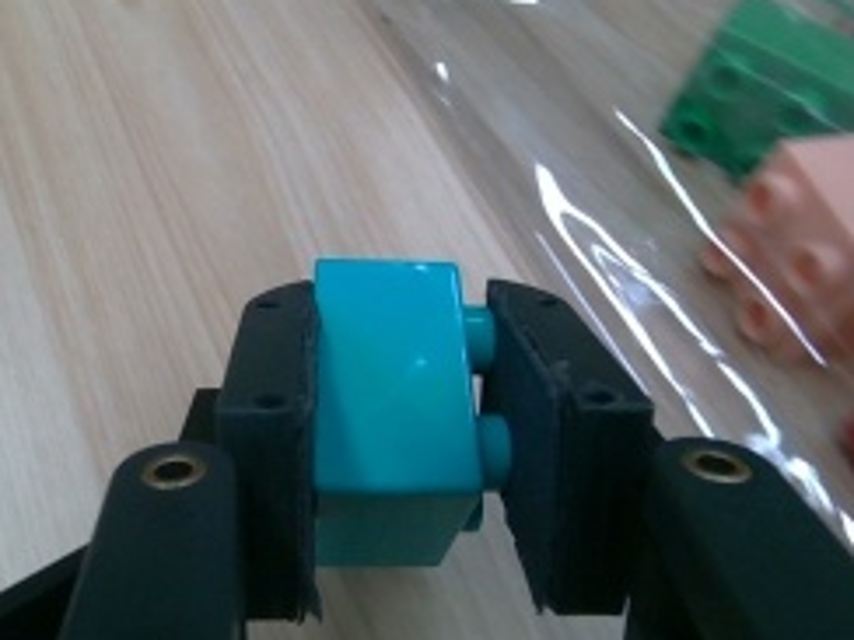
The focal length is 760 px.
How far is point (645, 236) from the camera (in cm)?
16.5
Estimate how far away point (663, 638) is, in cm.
6.6
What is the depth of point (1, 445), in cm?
12.8
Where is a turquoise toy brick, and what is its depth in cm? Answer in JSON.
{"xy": [407, 452], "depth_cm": 8.2}
